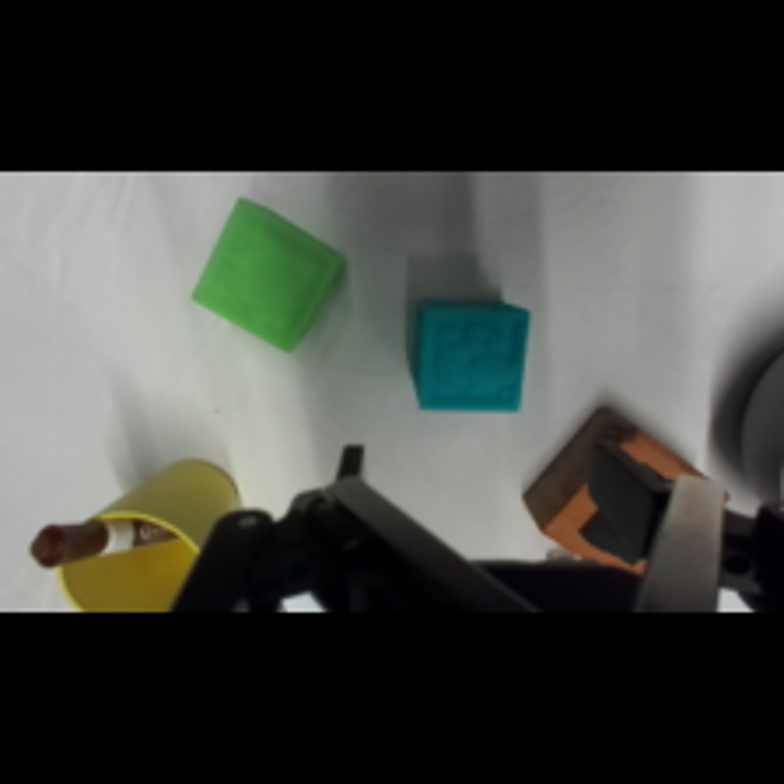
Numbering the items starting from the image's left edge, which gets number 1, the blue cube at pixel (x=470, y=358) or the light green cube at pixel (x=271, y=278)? the light green cube
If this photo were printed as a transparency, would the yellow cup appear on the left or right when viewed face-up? left
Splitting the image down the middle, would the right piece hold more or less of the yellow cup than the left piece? less
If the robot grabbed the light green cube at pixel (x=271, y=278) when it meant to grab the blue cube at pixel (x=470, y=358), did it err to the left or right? left
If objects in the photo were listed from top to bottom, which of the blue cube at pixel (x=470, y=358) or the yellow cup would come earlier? the blue cube
